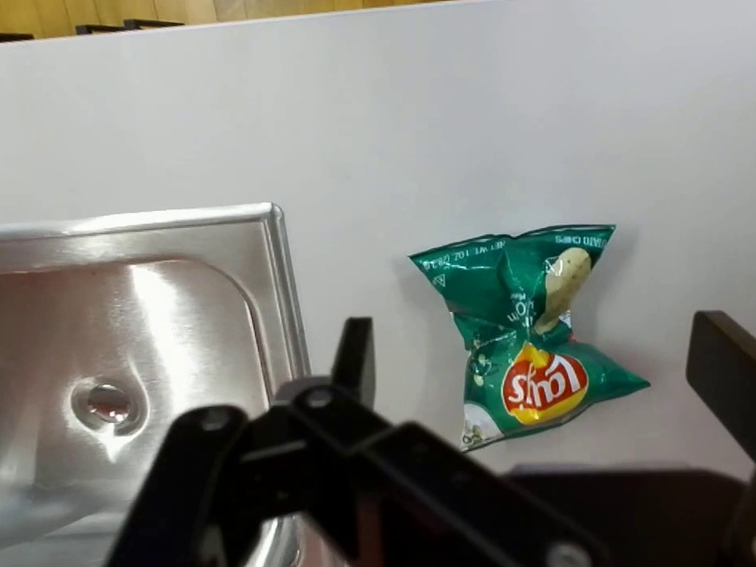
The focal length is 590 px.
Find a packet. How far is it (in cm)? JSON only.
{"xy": [520, 334], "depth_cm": 36.2}
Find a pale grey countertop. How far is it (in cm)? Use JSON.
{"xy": [351, 133], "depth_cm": 37.3}
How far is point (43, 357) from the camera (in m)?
0.54
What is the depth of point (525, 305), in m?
0.34
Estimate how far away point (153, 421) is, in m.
0.54
